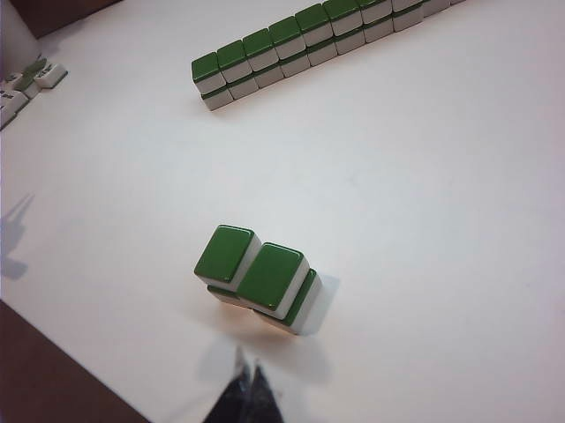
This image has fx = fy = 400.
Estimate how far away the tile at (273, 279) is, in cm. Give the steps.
Physical size ≈ 4.5 cm
Edge pixels: (258, 310), (289, 248)
Size in the image = √((289 - 258)² + (310 - 248)²) = 69 px
Distance from the camera = focal length · physical size / size in the image = 400 · 4.5 / 69 = 26.1 cm
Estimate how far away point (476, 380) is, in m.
0.23
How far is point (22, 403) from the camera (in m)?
0.33
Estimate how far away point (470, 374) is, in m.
0.23
